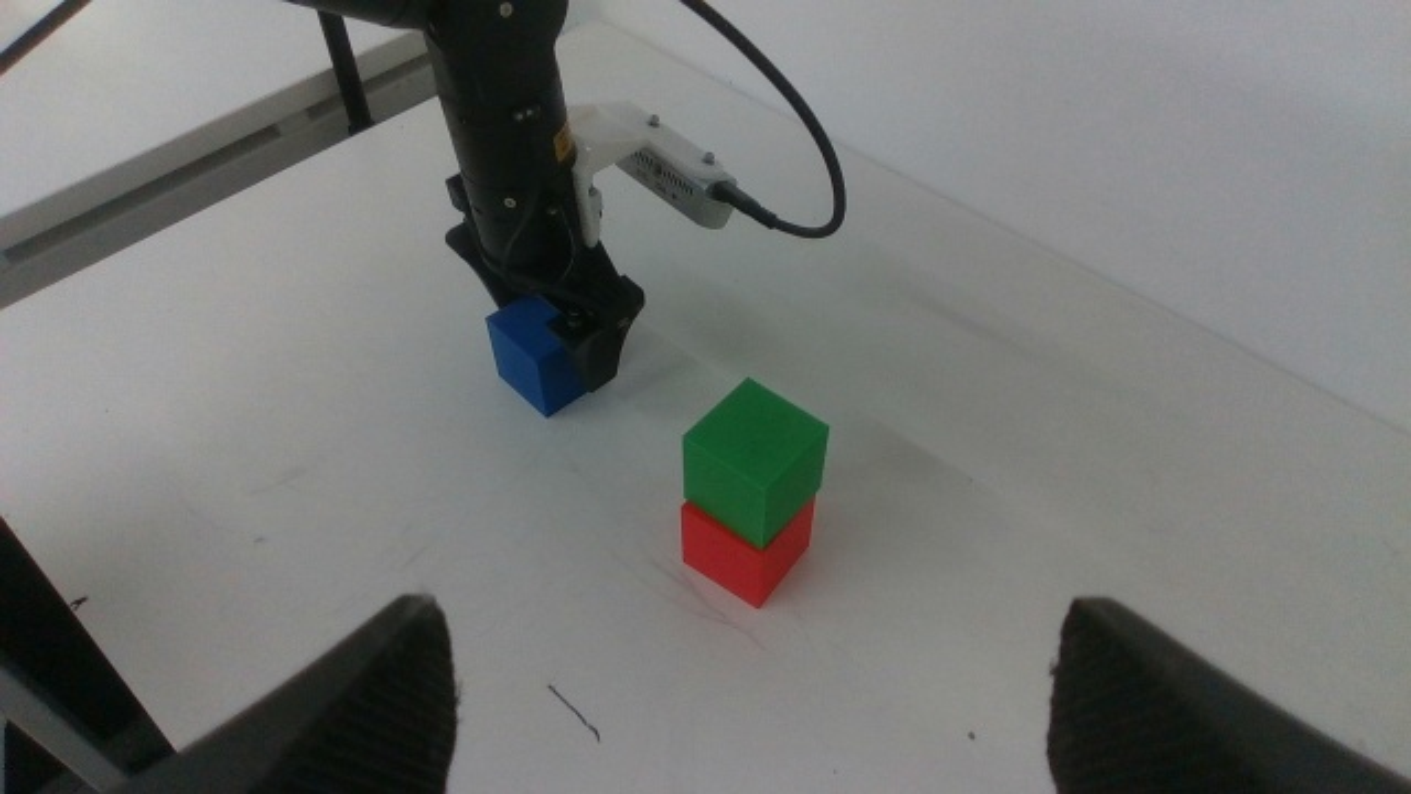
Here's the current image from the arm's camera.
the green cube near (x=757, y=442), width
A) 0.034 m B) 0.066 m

B)

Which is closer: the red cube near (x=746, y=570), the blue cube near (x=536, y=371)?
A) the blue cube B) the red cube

B)

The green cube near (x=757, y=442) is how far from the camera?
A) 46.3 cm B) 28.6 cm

A)

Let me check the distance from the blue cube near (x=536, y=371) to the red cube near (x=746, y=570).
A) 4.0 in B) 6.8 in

B)

